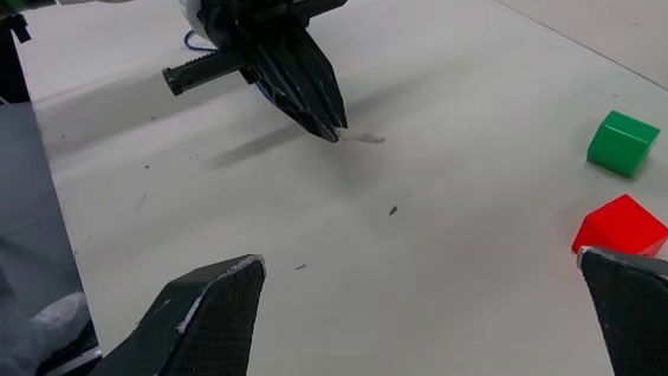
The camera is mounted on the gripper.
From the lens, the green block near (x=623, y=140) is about 264 mm away.
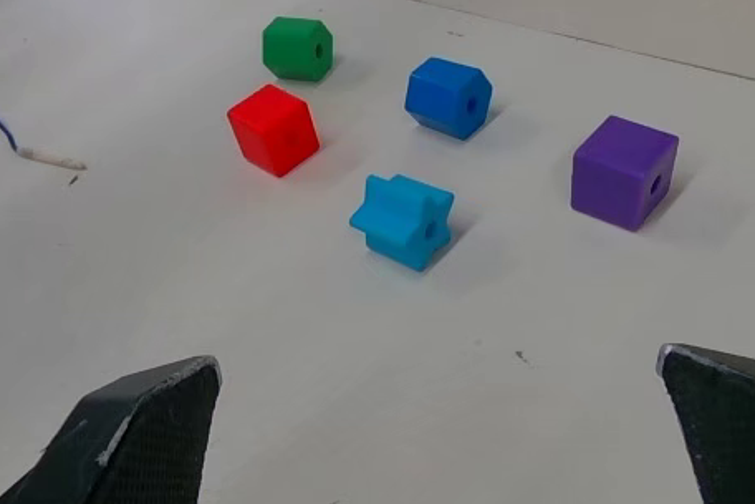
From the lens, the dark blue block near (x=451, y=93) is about 284 mm away.
